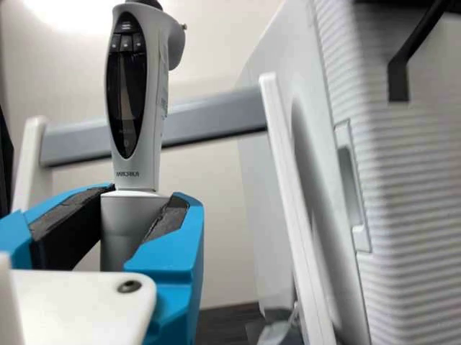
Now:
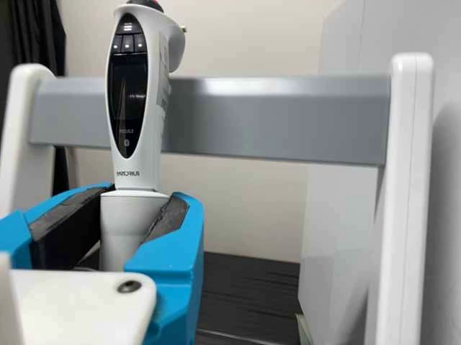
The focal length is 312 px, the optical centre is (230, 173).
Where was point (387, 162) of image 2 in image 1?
[268, 126]
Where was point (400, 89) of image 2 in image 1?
[265, 91]
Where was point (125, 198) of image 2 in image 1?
moved
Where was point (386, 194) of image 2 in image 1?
[271, 141]
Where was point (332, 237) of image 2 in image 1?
[268, 230]
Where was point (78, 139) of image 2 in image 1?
[78, 154]
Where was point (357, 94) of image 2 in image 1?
[246, 98]
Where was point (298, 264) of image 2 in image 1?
[257, 304]
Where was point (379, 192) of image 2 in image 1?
[270, 145]
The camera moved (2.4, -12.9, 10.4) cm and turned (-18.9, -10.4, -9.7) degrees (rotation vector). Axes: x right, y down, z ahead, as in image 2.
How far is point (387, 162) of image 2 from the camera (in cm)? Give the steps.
Match in image 1: (268, 126)
Lens distortion: small
Corrected for the turn = (268, 126) rotated by (18.9, 10.4, 9.7) degrees = (354, 20)
Parallax in y = 20 − 162 = -142 px
Pixels from centre = 20 − 173 = -153 px
Depth = (focal length × move down − pixels from centre × move ahead) ÷ parallax = (312 × (-12.9) − (-153) × 10.4) ÷ (-142) = (-4024.8 − (-1591.2)) ÷ (-142) = -2433.6 ÷ (-142) = 17.1 cm
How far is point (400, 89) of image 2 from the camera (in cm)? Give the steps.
Match in image 1: (265, 91)
Lens distortion: small
Corrected for the turn = (265, 91) rotated by (18.9, 10.4, 9.7) degrees = (362, -27)
Parallax in y = -27 − 89 = -116 px
Pixels from centre = -27 − 173 = -200 px
Depth = (focal length × move down − pixels from centre × move ahead) ÷ parallax = (312 × (-12.9) − (-200) × 10.4) ÷ (-116) = (-4024.8 − (-2080)) ÷ (-116) = -1944.8 ÷ (-116) = 16.8 cm
